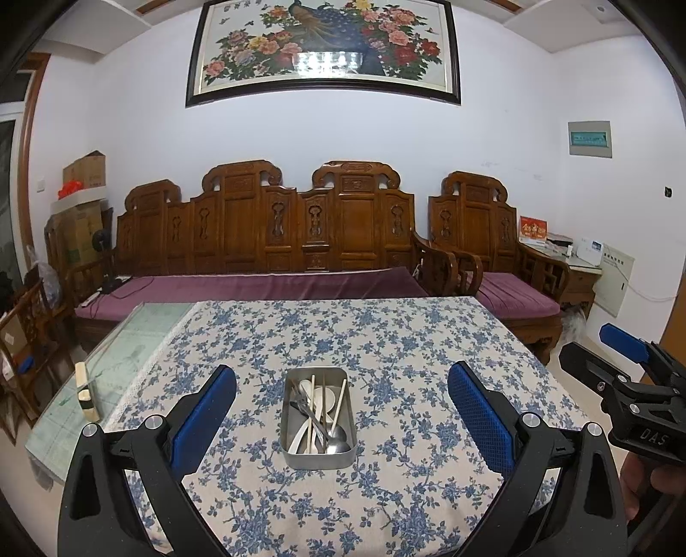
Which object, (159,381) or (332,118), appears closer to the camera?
(159,381)

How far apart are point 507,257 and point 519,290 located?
41.6cm

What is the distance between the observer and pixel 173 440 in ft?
0.197

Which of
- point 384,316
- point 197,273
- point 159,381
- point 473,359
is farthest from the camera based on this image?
point 197,273

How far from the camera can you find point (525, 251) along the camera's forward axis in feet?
4.785

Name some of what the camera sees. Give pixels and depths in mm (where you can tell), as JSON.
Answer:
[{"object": "rectangular metal tray", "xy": [320, 457], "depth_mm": 342}, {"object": "small wooden block", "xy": [86, 392]}, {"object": "metal fork", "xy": [305, 410], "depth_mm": 451}, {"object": "table", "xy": [129, 343], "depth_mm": 619}, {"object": "carved wooden sofa", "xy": [266, 240], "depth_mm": 1498}, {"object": "blue floral cloth", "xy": [386, 343], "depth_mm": 697}]

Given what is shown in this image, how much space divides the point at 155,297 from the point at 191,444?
1476 millimetres

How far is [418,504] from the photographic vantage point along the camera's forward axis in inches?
11.45

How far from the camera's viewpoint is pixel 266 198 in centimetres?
146.0

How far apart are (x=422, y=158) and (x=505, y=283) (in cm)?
92.4

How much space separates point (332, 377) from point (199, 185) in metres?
1.546

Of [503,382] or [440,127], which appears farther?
[440,127]

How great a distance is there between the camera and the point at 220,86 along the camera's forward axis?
1.174 m

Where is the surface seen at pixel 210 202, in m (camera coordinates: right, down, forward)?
(-0.825, -0.558, 1.437)

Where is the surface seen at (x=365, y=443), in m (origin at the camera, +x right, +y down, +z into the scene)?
(0.040, 0.270, 0.411)

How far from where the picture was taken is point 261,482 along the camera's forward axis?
0.324 metres

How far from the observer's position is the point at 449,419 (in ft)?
1.470

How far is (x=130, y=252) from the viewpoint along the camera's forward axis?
1.428 meters
